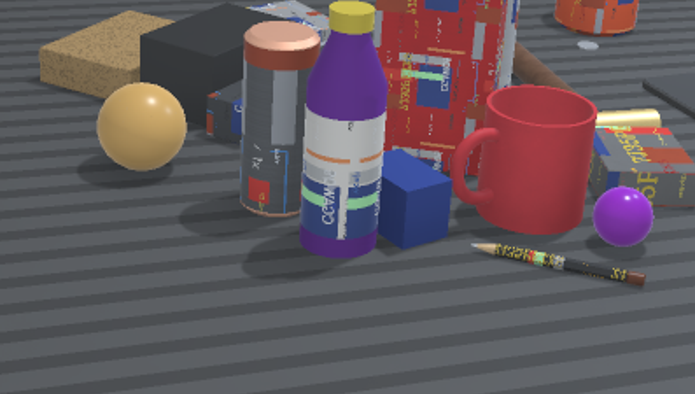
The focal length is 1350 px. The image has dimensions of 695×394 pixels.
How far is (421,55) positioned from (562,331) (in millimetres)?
270

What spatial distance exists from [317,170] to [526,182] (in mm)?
158

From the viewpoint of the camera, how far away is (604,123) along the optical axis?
1122 mm

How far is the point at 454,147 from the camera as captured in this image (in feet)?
3.470

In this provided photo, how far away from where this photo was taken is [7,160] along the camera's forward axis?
40.99 inches

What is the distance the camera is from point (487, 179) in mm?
985

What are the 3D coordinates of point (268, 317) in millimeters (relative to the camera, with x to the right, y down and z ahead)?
(-49, 76, 855)

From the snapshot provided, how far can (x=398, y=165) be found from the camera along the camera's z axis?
0.966m

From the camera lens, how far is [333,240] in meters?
0.924

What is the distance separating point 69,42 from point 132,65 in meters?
0.078

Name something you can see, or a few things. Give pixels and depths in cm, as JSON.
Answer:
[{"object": "mug", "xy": [531, 160], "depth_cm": 95.5}, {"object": "can", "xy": [275, 114], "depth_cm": 94.1}]

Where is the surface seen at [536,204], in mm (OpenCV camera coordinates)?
(135, 5, 969)

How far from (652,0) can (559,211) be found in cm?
62.1

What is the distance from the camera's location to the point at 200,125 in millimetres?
1123

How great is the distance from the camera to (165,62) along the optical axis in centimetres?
111.9
